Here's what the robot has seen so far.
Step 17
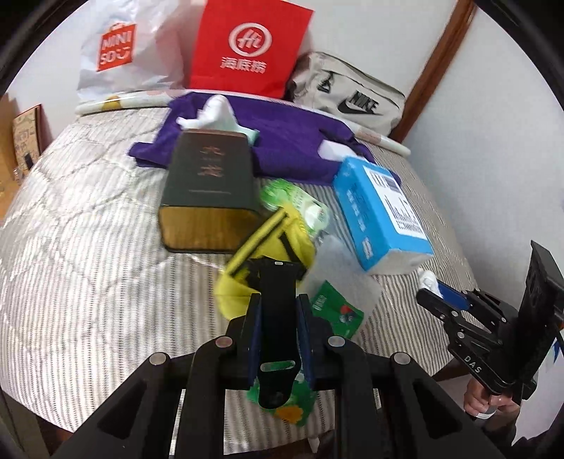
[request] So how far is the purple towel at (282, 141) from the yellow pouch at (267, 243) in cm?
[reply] 24.3
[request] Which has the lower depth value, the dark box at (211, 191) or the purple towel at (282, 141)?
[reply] dark box
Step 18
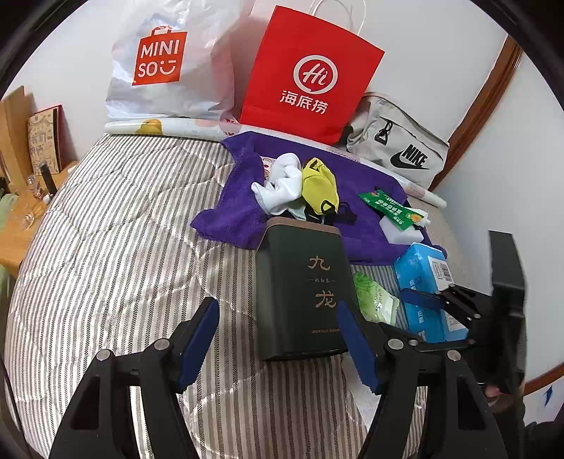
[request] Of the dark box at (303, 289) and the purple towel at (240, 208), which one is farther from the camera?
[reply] purple towel
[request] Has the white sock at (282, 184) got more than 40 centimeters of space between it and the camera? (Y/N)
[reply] N
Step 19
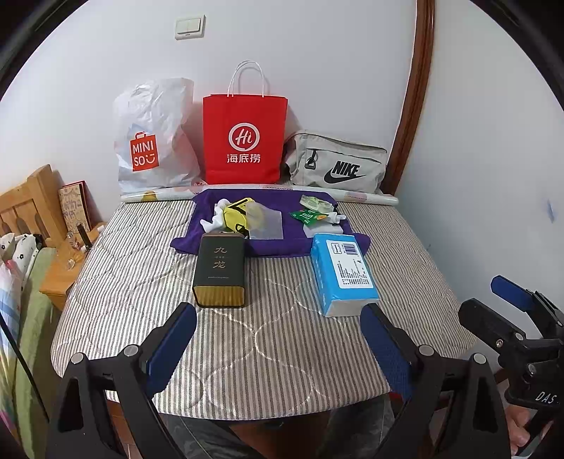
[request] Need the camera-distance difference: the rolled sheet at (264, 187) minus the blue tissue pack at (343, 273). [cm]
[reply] 23.2
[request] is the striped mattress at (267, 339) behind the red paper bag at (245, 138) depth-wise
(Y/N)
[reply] N
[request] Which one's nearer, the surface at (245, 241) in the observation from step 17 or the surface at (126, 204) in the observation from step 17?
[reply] surface at (245, 241) in the observation from step 17
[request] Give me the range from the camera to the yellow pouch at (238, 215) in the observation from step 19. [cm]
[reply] 43.3
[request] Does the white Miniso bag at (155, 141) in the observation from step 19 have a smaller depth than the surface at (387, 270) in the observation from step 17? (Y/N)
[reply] N
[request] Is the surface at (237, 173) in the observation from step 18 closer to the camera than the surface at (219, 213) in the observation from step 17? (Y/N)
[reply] N
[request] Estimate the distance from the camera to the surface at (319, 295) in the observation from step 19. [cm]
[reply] 37.9
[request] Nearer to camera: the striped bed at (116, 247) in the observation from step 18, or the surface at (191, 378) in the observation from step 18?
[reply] surface at (191, 378) in the observation from step 18
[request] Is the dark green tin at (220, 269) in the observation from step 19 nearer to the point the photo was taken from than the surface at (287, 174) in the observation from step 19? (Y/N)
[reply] Y
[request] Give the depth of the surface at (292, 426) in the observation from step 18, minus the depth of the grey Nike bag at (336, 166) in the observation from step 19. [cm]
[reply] -46.2
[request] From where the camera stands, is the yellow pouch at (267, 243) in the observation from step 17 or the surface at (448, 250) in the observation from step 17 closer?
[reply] yellow pouch at (267, 243) in the observation from step 17
